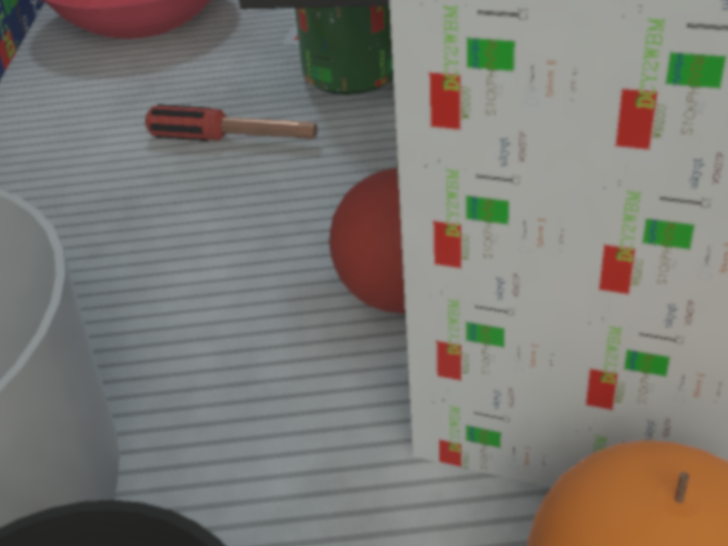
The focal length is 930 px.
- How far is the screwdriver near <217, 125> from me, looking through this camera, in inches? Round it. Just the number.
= 21
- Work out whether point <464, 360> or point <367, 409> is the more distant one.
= point <367, 409>
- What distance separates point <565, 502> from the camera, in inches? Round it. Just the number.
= 11
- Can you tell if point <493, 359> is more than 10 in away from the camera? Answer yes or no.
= Yes.
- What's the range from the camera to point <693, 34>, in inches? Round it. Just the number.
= 9
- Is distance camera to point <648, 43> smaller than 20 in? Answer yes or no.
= Yes.
